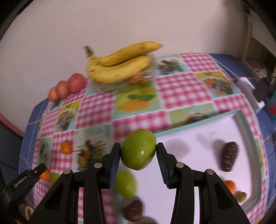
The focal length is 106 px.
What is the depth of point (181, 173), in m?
0.065
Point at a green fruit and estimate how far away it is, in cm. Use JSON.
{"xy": [138, 149], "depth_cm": 10.4}
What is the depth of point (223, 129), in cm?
16.7
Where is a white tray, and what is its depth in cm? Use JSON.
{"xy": [198, 138], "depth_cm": 17.6}
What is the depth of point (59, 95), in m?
0.338
